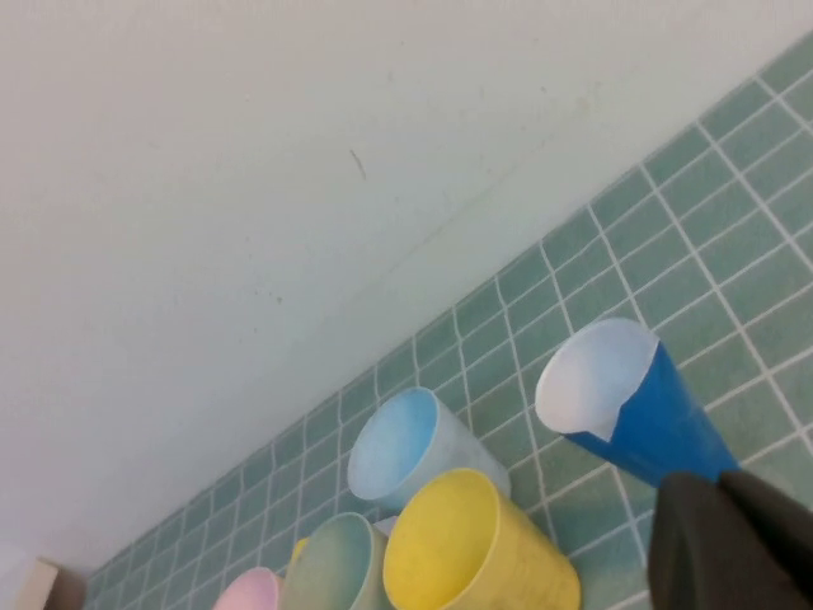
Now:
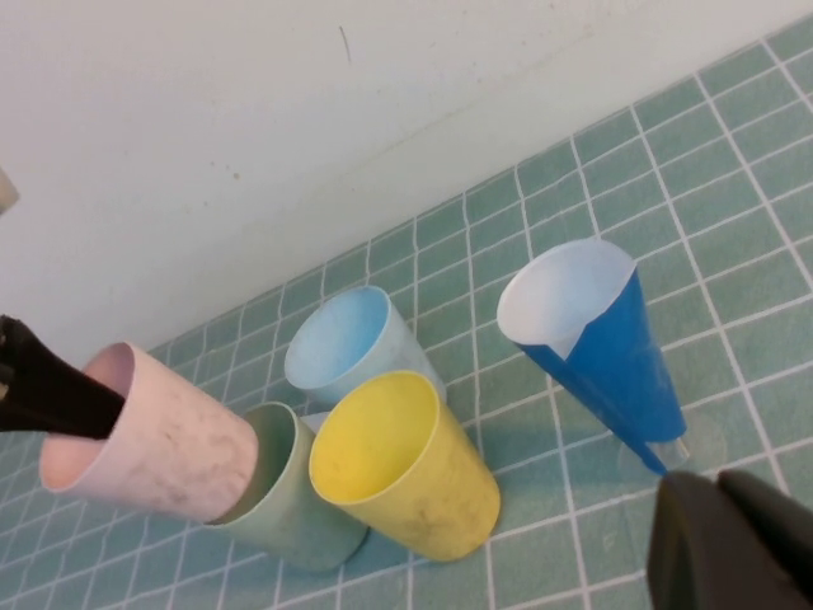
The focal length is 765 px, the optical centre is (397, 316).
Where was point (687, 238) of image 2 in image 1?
[719, 286]
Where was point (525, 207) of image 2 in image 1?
[556, 280]
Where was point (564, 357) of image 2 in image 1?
[607, 439]
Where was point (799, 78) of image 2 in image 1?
[798, 107]
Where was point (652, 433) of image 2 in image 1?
hidden
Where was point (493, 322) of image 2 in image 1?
hidden
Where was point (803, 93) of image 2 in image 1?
[805, 121]
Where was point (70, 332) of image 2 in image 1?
[149, 470]
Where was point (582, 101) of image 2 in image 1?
[591, 168]
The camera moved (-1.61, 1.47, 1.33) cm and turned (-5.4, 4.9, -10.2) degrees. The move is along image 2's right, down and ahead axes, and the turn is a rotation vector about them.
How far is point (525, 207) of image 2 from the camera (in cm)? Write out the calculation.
Match in image 1: (556, 280)
Lens distortion: small
With the camera's turn undone = (556, 280) rotated by (5.4, -4.9, 10.2) degrees = (500, 231)
Disparity in x = 500 − 525 = -25 px
Pixels from centre = 500 − 397 = 103 px
Depth = (focal length × move right − pixels from centre × move ahead) ÷ disparity = (765 × (-1.61) − 103 × 1.33) ÷ (-25) = (-1231.65 − 136.99) ÷ (-25) = -1368.64 ÷ (-25) = 54.7 cm
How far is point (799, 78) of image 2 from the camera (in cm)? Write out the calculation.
Match in image 1: (798, 107)
Lens distortion: small
With the camera's turn undone = (798, 107) rotated by (5.4, -4.9, 10.2) degrees = (763, 107)
Disparity in x = 763 − 799 = -36 px
Pixels from centre = 763 − 397 = 366 px
Depth = (focal length × move right − pixels from centre × move ahead) ÷ disparity = (765 × (-1.61) − 366 × 1.33) ÷ (-36) = (-1231.65 − 486.78) ÷ (-36) = -1718.43 ÷ (-36) = 47.7 cm
